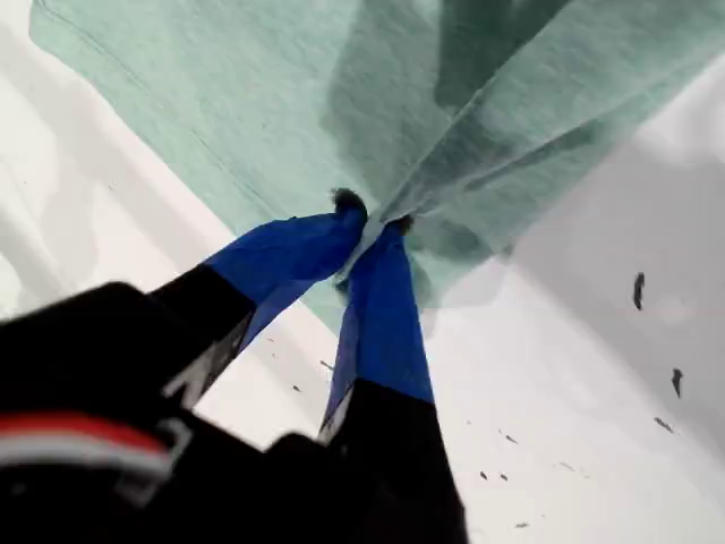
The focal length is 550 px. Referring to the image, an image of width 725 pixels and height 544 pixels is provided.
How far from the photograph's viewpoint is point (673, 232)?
0.156m

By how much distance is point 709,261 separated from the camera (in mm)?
156

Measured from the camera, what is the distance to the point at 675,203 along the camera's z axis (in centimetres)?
15.2

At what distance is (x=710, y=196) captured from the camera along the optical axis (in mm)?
147
